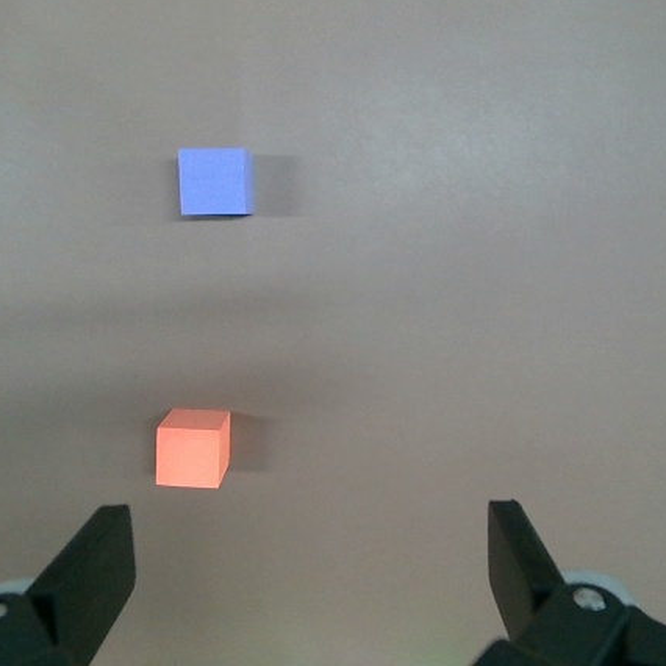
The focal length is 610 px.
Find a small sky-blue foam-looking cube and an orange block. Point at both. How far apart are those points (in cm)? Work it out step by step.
Small sky-blue foam-looking cube: at (216, 174), depth ≈ 55.1 cm
Orange block: at (193, 438), depth ≈ 58.5 cm
Offset in the image plane ≈ 25.1 cm
Depth offset = 58.5 - 55.1 = 3.4 cm
Distance = √(offset in the image plane² + depth offset²) = √(25.1² + 3.4²) = 25.3 cm
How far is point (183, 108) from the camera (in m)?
0.596
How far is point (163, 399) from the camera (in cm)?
64.0
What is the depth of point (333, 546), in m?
0.668
